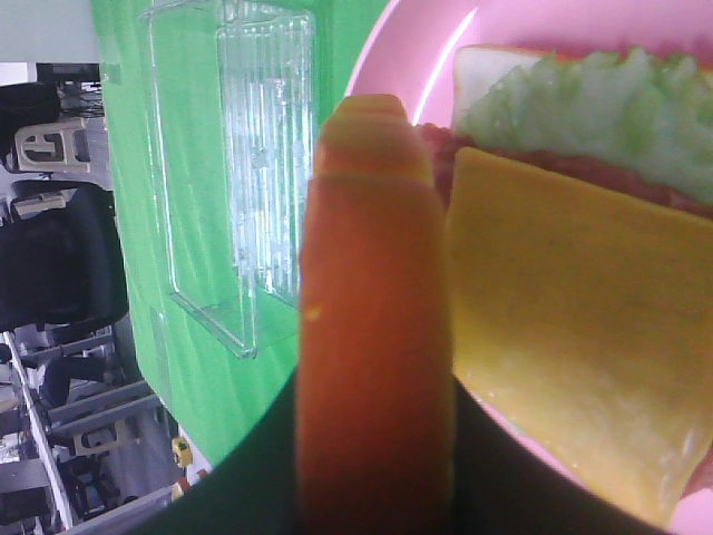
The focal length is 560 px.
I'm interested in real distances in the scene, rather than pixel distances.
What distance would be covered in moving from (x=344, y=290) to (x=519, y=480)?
0.108 ft

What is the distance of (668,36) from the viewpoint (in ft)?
0.477

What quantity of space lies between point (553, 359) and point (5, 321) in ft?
7.560

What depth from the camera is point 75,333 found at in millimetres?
2234

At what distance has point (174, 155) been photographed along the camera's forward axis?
0.456m

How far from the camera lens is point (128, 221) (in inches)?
24.75

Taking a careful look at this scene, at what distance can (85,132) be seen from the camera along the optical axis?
141.66 inches

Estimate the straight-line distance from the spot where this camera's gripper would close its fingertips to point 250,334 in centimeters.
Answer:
18.2

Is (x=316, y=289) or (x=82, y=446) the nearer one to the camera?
(x=316, y=289)

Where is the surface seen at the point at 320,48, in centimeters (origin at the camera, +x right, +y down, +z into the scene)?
(-1.8, -10.0, 27.9)

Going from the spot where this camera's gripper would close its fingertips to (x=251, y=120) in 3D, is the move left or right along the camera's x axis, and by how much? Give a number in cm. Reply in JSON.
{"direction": "left", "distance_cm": 6.5}

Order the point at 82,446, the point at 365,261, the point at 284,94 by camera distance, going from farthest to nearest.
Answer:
the point at 82,446 → the point at 284,94 → the point at 365,261

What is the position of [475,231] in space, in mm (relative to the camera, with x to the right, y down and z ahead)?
(37, -5, 173)

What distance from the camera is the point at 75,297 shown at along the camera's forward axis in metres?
2.164

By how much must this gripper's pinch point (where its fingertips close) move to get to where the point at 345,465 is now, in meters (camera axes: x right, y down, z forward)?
(-0.002, -0.005, -0.053)

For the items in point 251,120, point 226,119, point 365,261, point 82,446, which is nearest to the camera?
point 365,261

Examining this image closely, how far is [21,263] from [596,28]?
2324 mm

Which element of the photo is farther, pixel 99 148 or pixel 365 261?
pixel 99 148

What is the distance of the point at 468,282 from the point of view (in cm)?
17.9

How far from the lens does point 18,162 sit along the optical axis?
345.2 cm

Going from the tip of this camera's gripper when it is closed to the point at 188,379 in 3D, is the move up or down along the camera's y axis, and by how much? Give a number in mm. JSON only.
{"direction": "down", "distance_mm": 97}

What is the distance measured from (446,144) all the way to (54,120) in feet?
12.841

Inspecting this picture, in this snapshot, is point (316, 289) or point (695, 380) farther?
point (695, 380)

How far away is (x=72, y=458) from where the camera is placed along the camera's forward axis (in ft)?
12.575

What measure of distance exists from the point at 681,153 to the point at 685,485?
8.2 centimetres

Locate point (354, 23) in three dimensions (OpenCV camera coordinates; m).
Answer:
(-0.001, -0.102, 0.256)

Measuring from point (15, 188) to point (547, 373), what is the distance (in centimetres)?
237.0
